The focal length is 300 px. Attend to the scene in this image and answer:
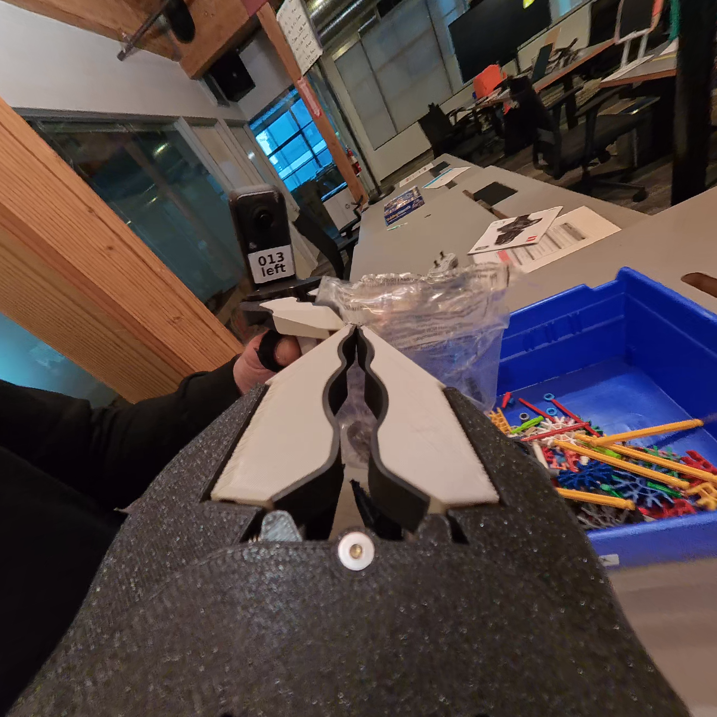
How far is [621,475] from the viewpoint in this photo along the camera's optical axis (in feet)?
0.780

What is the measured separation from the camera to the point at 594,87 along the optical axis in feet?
13.131

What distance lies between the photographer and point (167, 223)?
2.717 meters

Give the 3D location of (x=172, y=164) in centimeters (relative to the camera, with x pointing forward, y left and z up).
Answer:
(309.2, 191.3, 199.4)

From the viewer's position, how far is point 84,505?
0.915 ft

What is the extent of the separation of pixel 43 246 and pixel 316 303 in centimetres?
49.4

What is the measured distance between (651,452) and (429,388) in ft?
0.874

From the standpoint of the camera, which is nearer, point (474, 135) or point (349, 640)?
point (349, 640)

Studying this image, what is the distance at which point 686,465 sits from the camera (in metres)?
0.228

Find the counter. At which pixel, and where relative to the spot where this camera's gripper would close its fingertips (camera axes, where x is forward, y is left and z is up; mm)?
(446, 232), offset (972, -328, 455)

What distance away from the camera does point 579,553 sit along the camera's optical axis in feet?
0.180

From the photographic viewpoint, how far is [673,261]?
38.1 centimetres

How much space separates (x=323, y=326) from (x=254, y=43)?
6.744m

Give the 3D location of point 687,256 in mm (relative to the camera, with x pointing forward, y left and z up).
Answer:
(375, -410, 127)

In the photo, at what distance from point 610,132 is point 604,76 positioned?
2197mm

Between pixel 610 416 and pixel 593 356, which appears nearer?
pixel 610 416

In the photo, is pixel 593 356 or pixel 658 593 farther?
pixel 593 356

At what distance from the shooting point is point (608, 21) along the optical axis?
3.045 metres
